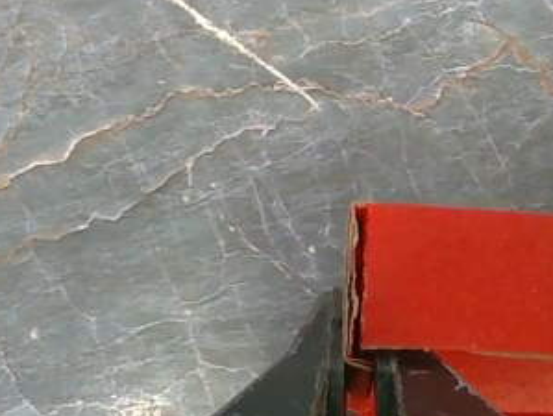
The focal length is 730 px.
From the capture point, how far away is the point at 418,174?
0.661ft

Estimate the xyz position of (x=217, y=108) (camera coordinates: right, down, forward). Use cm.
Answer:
(-1.6, -2.8, 20.8)

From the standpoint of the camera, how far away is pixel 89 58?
21.3cm

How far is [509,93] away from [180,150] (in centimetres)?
9.6

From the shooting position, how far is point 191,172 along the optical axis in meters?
0.203

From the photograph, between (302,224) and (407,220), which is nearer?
(407,220)

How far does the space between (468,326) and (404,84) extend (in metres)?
0.120

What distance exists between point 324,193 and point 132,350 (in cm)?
6.5

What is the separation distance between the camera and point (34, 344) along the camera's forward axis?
0.632 ft

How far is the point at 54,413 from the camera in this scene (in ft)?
0.617

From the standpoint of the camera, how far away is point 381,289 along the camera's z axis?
0.105 meters

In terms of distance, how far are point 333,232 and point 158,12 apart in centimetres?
8.2

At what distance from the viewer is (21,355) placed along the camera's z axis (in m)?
0.192

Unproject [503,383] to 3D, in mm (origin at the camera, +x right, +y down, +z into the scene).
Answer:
(53, 41, 163)

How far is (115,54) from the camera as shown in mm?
213

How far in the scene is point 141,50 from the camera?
213 millimetres

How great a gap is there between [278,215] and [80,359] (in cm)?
6.3

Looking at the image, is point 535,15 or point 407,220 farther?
point 535,15

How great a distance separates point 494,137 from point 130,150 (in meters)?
0.102

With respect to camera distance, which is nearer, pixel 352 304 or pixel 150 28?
pixel 352 304

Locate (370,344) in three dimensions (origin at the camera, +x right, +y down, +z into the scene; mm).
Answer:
(13, 19, 102)
